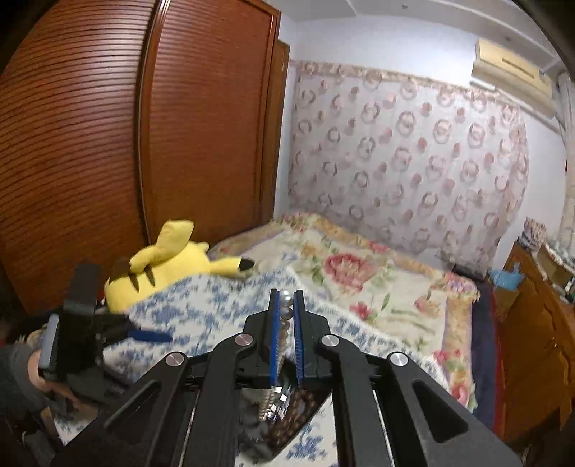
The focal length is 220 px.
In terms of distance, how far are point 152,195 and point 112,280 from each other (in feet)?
1.27

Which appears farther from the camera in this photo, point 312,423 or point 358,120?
point 358,120

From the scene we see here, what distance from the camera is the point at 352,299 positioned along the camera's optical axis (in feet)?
2.88

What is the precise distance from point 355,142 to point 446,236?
3.822ft

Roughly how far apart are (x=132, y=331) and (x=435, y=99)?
2.17 m

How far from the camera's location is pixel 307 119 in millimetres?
1934

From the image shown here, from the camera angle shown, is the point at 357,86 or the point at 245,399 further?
the point at 357,86

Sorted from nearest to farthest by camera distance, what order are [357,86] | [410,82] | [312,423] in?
1. [312,423]
2. [410,82]
3. [357,86]

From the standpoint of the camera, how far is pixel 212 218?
1.10 m

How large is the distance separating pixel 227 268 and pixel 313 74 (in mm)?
2027

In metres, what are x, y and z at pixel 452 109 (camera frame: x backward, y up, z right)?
(-1.169, 1.089, 1.355)

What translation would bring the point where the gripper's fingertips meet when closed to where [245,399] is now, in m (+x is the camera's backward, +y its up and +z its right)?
(-0.121, -0.184, -0.058)

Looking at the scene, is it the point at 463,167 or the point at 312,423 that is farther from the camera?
the point at 463,167

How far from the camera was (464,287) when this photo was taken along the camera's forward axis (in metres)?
0.94

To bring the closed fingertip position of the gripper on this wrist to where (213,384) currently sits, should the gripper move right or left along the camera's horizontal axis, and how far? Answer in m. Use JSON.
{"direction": "left", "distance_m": 0.024}

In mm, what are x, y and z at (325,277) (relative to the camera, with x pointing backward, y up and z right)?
(-1004, -162, 180)

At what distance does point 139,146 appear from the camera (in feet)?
2.08

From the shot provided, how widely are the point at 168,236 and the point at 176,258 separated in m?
0.09

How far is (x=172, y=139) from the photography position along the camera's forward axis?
29.26 inches

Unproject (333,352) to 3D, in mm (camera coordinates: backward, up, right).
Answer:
(-72, -40, 17)

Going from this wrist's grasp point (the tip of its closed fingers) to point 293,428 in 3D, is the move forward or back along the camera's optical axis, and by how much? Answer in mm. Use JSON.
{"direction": "forward", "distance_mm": 74}

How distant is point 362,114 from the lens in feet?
5.38

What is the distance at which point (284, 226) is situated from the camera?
1350 millimetres

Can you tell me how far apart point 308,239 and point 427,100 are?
156.4 centimetres

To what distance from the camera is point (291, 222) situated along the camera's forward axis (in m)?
1.39

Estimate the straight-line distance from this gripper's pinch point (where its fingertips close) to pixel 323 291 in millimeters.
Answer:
813

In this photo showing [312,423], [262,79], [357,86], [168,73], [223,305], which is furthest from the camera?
[357,86]
